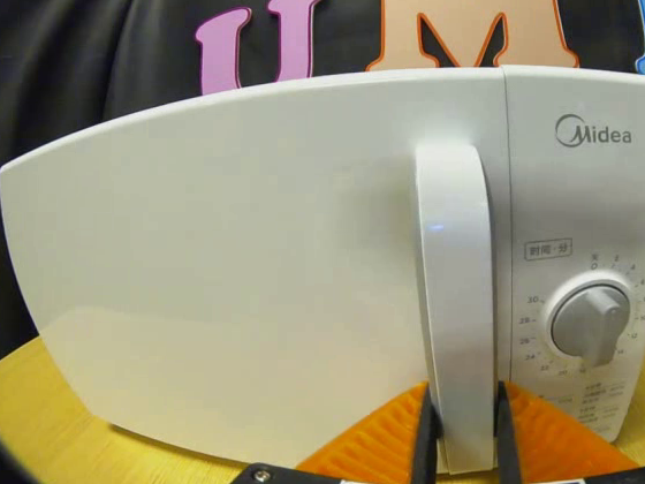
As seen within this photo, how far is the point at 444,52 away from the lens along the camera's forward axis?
0.475 metres

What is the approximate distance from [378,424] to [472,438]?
0.038 metres

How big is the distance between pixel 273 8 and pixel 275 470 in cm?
74.2

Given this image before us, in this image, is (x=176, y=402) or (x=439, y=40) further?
(x=439, y=40)

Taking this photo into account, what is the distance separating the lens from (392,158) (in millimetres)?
121

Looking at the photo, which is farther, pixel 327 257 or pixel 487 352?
pixel 327 257

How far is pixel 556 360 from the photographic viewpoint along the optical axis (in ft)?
0.419

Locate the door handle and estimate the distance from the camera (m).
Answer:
(454,290), 0.099 m

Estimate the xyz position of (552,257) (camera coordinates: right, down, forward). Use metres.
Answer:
(0.083, 0.007, 0.116)

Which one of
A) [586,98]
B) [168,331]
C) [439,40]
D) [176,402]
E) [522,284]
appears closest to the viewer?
[586,98]

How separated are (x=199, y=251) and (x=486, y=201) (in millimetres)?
117

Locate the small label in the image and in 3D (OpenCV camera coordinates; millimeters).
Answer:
(544, 250), at (80, 4, 116)

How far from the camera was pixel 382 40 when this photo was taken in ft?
1.650

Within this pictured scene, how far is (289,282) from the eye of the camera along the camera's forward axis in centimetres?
14.6

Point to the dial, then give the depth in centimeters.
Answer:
(590, 322), 11.3 centimeters

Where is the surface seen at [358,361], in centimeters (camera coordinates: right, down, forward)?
(1.3, 5.7, 15.0)

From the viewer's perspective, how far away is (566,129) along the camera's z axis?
101 mm

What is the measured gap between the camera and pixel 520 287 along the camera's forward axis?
0.401 ft

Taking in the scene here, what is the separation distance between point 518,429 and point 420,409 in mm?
36

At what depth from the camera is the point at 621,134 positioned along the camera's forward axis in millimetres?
95
